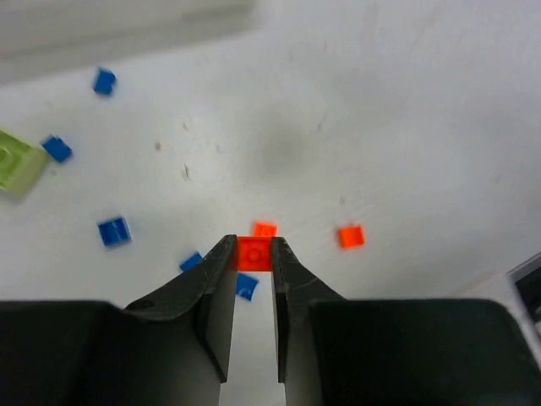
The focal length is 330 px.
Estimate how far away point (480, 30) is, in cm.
31.1
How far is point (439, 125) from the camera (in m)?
0.29
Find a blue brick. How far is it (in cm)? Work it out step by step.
Pixel: (113, 230)
Edge pixels: (100, 235), (128, 227)
Apparent size = √((128 − 100)² + (235 − 227)²) = 29 px
Real size ≈ 1.8 cm
Depth = focal length × real size / apparent size = 330 × 1.8 / 29 = 20.5 cm
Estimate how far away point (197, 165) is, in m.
0.24
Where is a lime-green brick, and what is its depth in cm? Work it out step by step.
Pixel: (23, 160)
Edge pixels: (4, 189), (25, 142)
Apparent size = √((25 − 4)² + (189 − 142)²) = 51 px
Real size ≈ 3.1 cm
Depth = focal length × real size / apparent size = 330 × 3.1 / 51 = 20.1 cm
